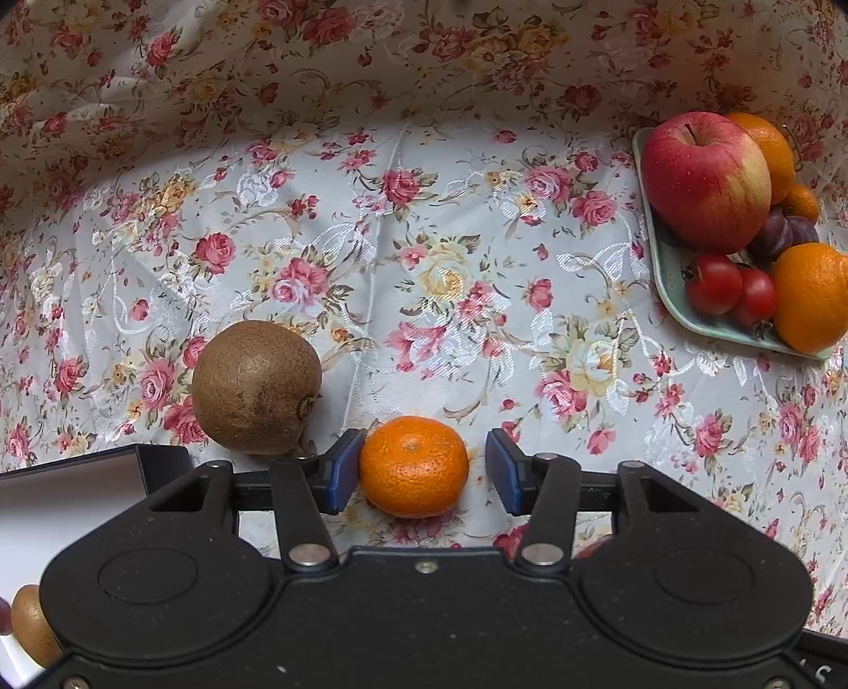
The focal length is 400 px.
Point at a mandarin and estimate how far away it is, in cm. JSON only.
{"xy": [414, 465], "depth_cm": 13.0}
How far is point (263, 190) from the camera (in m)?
0.19
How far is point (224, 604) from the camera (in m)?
0.04
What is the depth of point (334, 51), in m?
0.17
